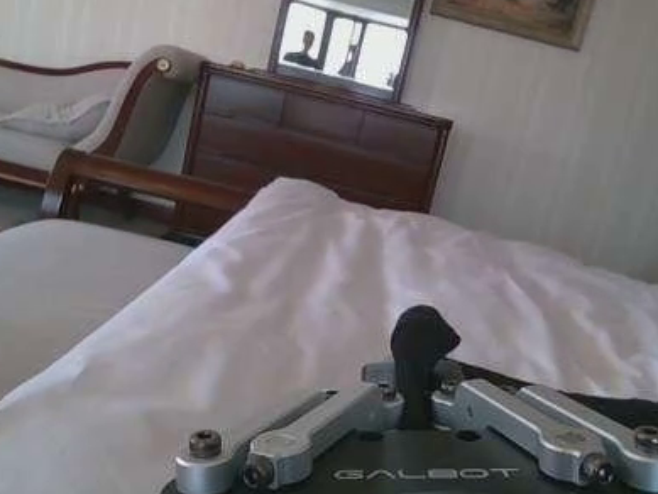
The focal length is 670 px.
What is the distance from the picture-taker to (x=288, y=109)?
300.4 centimetres

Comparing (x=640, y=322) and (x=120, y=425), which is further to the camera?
(x=640, y=322)

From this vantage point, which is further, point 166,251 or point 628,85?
point 628,85

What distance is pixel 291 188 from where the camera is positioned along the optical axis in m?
1.442

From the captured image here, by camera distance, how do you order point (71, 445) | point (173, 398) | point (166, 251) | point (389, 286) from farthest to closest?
point (166, 251), point (389, 286), point (173, 398), point (71, 445)

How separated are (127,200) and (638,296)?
2.753 m

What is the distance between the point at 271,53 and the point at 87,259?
89.52 inches

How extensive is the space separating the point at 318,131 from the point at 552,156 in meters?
1.306

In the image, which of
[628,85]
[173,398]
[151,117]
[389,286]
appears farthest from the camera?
[628,85]

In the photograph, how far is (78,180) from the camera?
1.614m

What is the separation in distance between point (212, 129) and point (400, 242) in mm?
2003

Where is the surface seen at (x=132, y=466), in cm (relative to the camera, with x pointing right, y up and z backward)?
(-10.2, -11.5, -36.1)

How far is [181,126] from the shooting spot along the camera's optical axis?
11.153 feet

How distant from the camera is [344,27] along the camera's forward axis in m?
3.361

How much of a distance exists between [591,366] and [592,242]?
2995mm

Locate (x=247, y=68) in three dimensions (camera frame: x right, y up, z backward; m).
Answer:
(-0.375, 0.830, -3.107)

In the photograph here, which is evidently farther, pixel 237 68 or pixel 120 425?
pixel 237 68

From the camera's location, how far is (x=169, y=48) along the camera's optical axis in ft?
9.117

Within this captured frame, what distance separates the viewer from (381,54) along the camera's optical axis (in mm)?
3381

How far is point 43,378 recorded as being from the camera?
0.452 metres

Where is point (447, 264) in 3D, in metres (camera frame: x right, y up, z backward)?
(0.198, -0.029, -1.114)

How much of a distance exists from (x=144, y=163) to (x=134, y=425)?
3.000 metres

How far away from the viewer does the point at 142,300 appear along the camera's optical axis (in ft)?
2.074
